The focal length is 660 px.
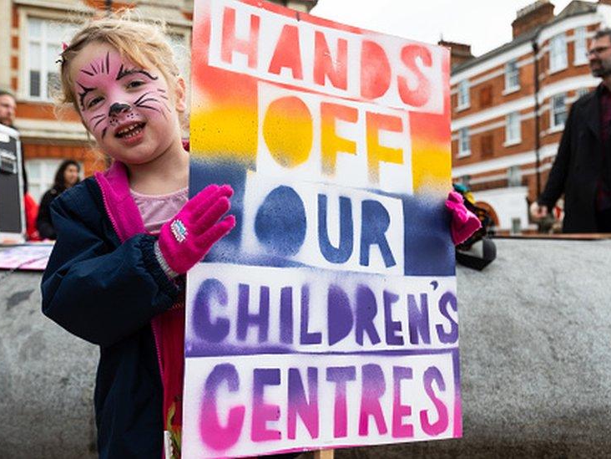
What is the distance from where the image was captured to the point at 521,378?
6.65 ft

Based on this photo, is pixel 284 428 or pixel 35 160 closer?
pixel 284 428

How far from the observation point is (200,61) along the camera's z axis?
1263 millimetres

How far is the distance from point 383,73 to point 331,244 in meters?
0.44

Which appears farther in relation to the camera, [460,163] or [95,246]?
[460,163]

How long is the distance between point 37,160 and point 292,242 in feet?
46.7

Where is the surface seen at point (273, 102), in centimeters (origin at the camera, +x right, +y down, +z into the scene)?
(-7, -26, 136)

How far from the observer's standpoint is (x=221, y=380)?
1199 millimetres

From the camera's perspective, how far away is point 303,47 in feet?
4.67

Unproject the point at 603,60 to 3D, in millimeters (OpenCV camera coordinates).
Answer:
(1610, -910, 3619)

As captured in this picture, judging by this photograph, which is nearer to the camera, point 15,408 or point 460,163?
point 15,408

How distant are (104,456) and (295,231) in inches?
21.8

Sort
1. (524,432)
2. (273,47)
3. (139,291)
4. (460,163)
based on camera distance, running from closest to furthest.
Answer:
(139,291) → (273,47) → (524,432) → (460,163)

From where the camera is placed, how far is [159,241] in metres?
1.12

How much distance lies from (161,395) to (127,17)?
78 cm

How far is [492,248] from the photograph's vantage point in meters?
2.48

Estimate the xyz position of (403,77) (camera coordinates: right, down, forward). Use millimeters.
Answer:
(230, -356, 1562)

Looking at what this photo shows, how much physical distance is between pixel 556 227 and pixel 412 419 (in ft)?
37.6

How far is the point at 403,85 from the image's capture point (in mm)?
1558

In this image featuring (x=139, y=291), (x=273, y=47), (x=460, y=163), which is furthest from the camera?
(x=460, y=163)

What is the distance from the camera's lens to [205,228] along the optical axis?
1.10 metres

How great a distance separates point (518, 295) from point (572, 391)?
42 cm

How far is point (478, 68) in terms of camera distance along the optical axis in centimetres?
2845
